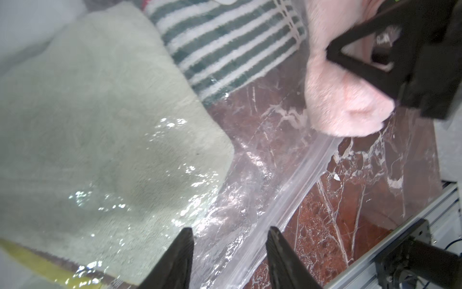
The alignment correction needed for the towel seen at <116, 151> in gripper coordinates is 3.4 in to the left and 1.1 in up.
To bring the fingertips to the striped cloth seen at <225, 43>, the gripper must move 0.2 in to the left, 3.9 in up and 4.6 in forward.
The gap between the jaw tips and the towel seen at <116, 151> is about 3.9 in.
